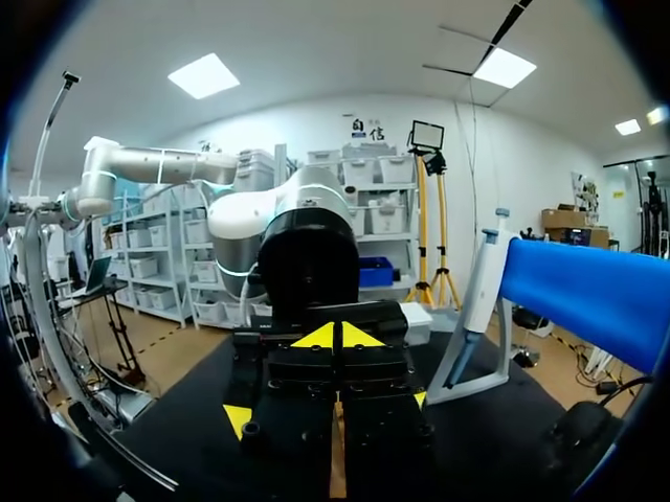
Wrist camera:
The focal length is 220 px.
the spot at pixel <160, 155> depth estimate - 0.405 meters
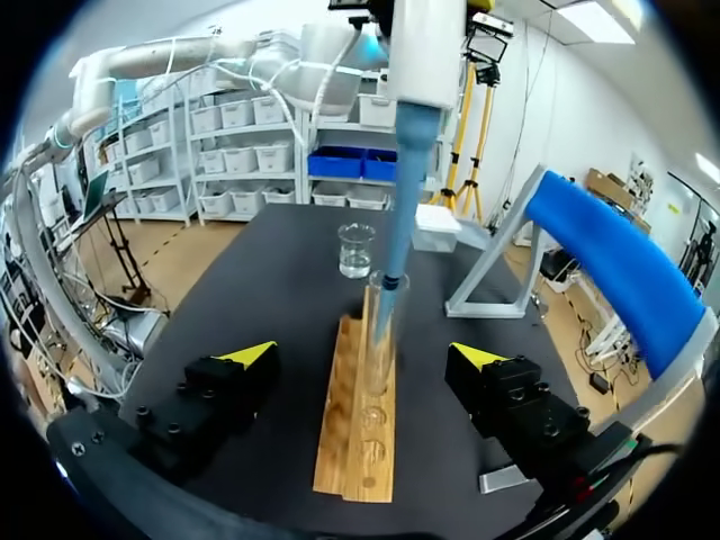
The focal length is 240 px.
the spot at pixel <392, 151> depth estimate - 2.085 meters
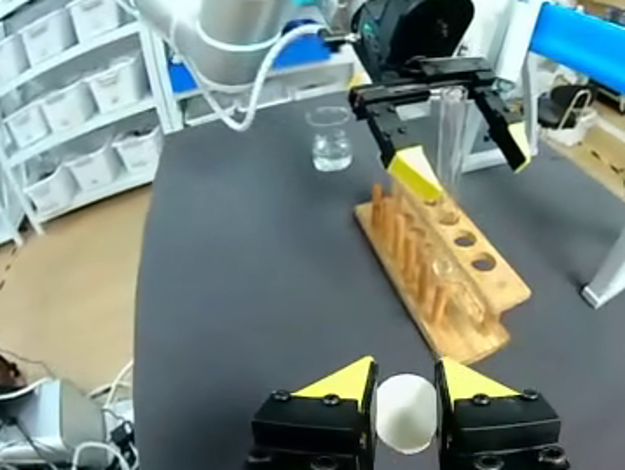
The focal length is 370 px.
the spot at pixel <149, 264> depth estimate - 0.462 meters
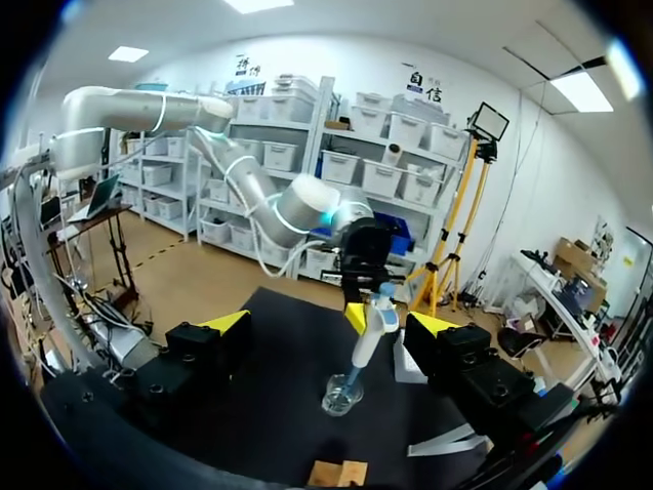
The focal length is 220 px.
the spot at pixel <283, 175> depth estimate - 1.687 meters
